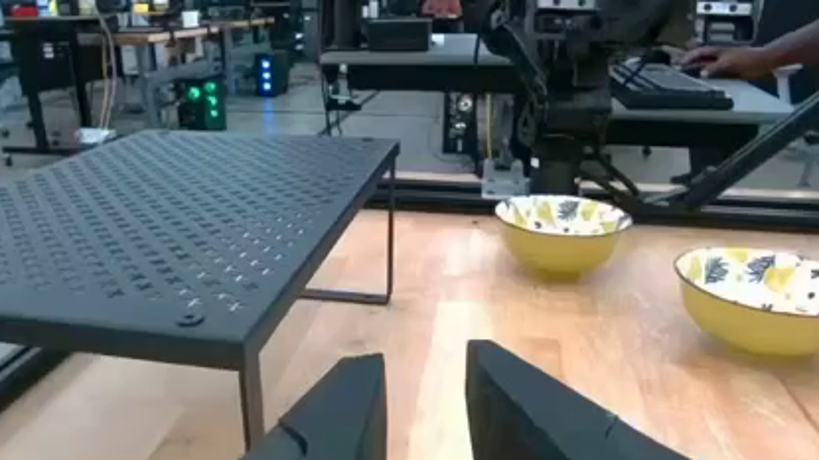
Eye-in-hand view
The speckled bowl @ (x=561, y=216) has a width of 96 mm.
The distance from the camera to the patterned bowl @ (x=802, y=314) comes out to 397 mm.
